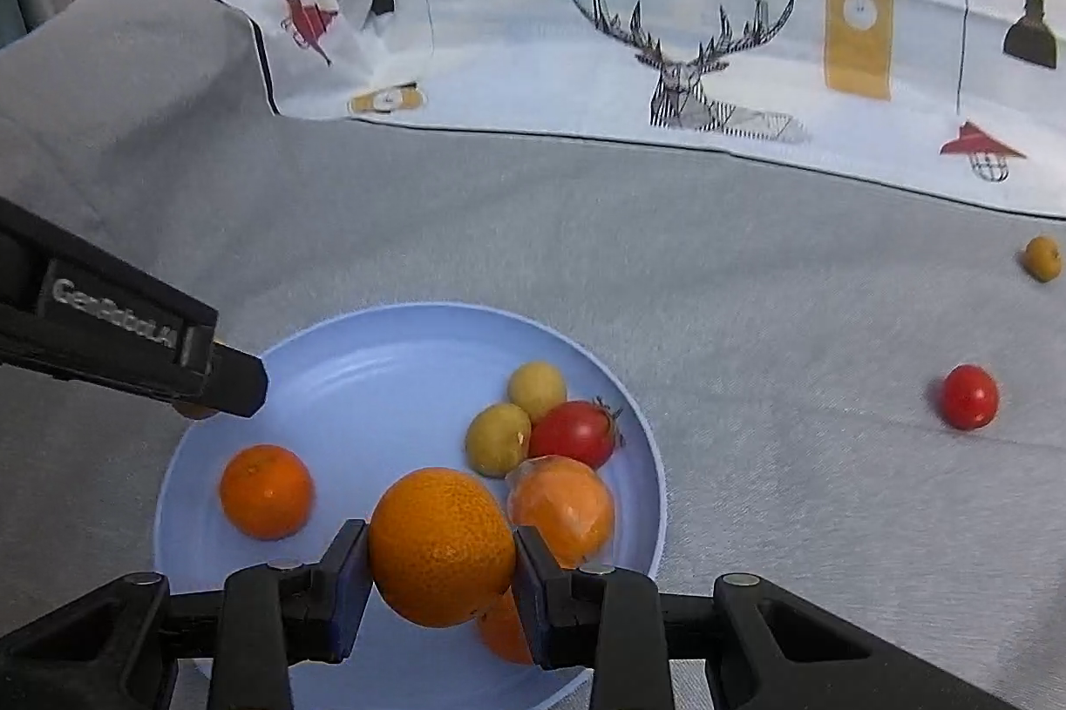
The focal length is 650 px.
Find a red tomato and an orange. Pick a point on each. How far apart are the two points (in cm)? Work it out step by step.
Red tomato: pixel (969, 388), depth ~ 22.6 cm
Orange: pixel (267, 487), depth ~ 23.9 cm
Difference across the image ~ 30.8 cm
Depth difference = 23.9 - 22.6 = 1.3 cm
Distance = sqrt(difference across the image**2 + depth difference**2) = sqrt(30.8**2 + 1.3**2) = 30.8 cm
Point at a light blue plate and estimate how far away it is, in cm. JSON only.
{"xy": [378, 393], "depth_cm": 29.1}
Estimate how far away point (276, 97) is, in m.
0.47
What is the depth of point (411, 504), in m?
0.13
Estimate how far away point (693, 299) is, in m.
0.31
